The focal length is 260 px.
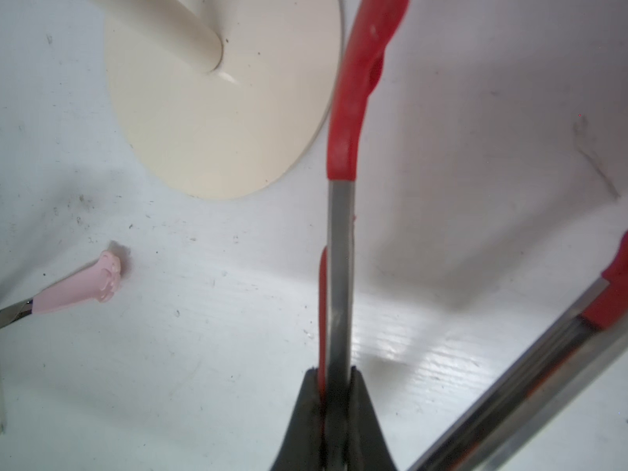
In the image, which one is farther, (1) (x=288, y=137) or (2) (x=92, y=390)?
(2) (x=92, y=390)

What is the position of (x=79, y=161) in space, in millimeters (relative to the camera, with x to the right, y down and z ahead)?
(-152, -45, 185)

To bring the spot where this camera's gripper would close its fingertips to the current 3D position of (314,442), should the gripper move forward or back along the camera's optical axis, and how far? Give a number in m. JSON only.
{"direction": "back", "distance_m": 0.027}

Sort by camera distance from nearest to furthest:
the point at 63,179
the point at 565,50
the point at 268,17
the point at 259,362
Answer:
1. the point at 565,50
2. the point at 268,17
3. the point at 259,362
4. the point at 63,179

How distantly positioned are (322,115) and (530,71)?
0.088 m

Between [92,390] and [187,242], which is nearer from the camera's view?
[187,242]

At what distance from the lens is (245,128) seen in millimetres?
142

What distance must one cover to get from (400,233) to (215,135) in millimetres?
110

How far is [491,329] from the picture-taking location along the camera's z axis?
0.387ft

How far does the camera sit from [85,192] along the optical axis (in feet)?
0.614

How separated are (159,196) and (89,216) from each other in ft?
0.198

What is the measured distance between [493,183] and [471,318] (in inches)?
2.34

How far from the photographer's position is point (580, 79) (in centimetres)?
9.5

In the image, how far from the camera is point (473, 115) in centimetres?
10.9

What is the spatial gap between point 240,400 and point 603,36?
0.242 metres

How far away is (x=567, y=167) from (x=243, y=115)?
150 mm

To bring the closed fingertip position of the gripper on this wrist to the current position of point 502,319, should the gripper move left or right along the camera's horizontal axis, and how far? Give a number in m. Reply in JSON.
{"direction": "right", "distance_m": 0.079}

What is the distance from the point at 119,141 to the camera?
6.77 inches

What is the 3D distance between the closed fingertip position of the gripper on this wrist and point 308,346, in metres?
0.057

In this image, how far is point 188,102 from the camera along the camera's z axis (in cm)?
15.1

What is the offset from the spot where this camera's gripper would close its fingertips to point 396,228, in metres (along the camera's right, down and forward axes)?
(0.032, -0.053, 0.030)

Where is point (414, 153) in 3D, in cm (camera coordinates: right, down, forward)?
(4.7, -3.5, 11.8)

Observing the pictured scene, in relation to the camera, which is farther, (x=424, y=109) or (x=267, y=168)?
(x=267, y=168)

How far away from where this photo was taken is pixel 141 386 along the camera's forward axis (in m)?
0.197

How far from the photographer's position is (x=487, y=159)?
4.30 inches

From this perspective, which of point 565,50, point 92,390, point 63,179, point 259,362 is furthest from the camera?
point 92,390

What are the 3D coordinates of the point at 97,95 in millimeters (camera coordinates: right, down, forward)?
(-132, -80, 173)
